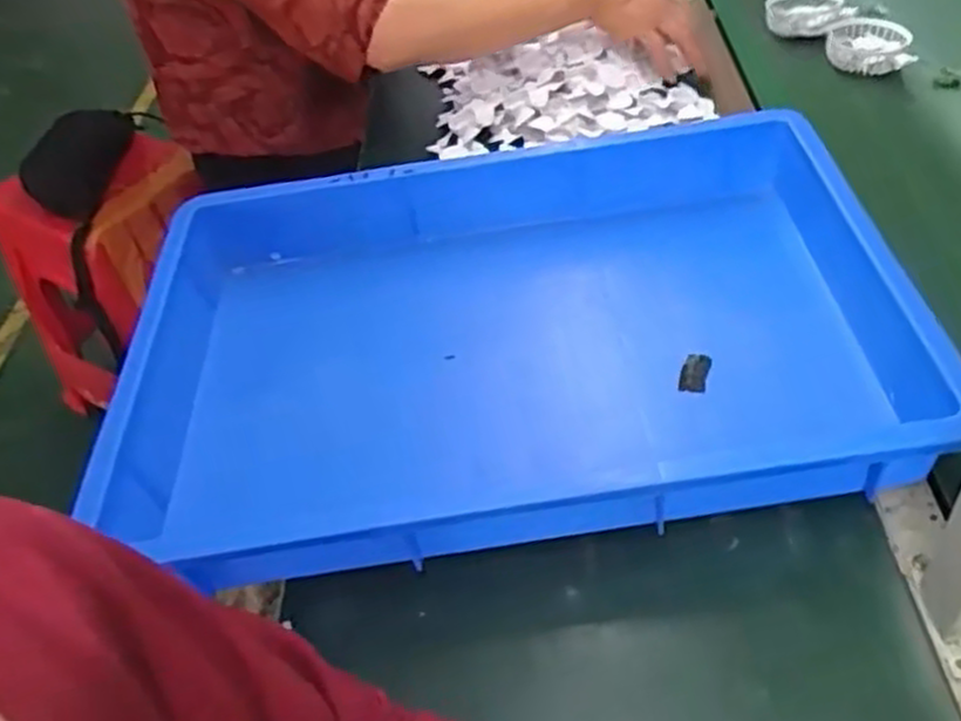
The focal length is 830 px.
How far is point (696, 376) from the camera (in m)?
0.636
